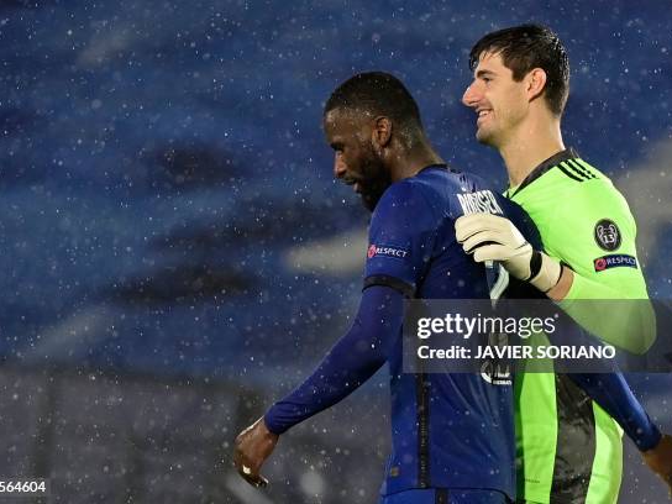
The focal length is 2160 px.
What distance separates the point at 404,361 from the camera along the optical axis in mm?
7906

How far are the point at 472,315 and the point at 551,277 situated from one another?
92cm

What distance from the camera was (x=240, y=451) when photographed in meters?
8.07

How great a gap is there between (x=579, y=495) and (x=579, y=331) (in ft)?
2.32

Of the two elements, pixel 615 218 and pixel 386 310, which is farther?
pixel 615 218

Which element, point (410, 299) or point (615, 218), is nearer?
point (410, 299)

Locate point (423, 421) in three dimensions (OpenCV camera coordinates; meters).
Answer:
(0.31, 0.61, 7.74)

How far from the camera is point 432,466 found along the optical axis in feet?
25.2

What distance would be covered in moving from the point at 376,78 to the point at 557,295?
3.92ft

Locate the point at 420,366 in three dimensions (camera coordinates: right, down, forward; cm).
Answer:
(31, 41, 784)

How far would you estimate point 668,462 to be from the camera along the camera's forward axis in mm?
9352

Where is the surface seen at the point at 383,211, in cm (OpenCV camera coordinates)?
(18, -15, 815)

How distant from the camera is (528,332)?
897cm

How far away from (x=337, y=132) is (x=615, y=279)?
1503 mm

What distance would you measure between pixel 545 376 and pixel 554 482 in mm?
452

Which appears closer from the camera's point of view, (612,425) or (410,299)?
(410,299)

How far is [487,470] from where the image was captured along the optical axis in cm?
776

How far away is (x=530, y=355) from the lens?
9.13m

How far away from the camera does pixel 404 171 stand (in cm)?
867

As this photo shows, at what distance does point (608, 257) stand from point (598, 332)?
394 mm

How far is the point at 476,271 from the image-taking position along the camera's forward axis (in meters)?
8.42
